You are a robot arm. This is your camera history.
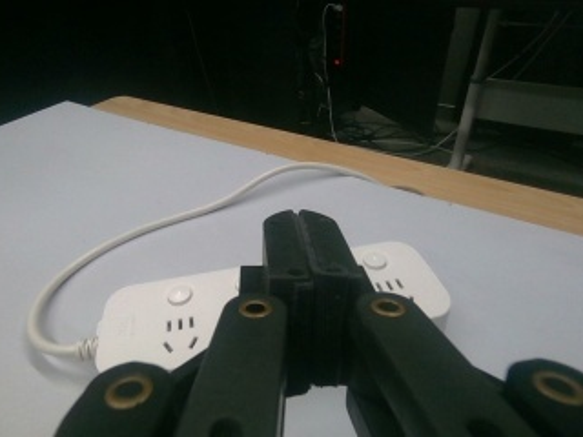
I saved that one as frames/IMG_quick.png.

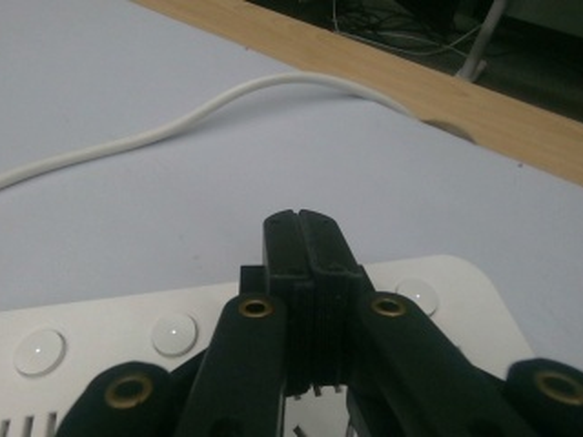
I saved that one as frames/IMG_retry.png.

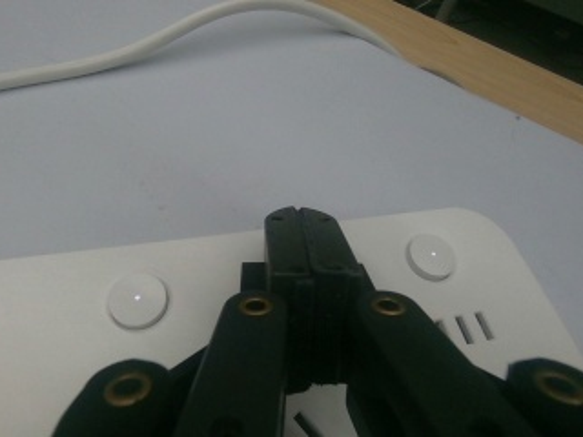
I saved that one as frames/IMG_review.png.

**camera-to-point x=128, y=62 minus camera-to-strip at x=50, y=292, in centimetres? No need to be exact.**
9

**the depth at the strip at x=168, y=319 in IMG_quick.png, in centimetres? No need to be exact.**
22

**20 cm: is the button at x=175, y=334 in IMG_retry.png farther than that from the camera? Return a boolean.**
false

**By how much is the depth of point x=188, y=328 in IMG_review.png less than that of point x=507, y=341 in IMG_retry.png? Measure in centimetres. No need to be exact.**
4

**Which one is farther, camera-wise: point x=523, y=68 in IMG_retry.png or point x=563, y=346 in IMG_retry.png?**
point x=523, y=68 in IMG_retry.png

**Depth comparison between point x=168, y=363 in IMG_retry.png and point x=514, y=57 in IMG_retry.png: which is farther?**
point x=514, y=57 in IMG_retry.png

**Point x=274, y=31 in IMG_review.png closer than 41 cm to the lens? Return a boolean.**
true

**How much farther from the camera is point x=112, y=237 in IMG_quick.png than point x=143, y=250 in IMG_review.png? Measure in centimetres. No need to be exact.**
22

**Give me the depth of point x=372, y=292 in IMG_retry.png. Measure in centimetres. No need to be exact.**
8

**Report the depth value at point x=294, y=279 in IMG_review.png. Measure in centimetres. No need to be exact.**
8

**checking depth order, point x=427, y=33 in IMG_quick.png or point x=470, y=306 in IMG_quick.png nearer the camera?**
point x=470, y=306 in IMG_quick.png

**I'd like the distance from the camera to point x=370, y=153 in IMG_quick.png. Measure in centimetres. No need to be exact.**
49

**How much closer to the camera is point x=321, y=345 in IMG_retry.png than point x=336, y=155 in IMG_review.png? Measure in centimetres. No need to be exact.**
10

